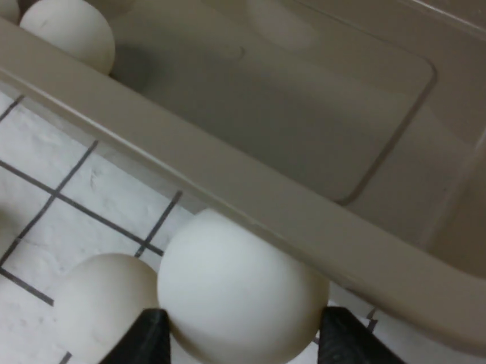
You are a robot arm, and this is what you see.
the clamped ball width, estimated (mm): 38
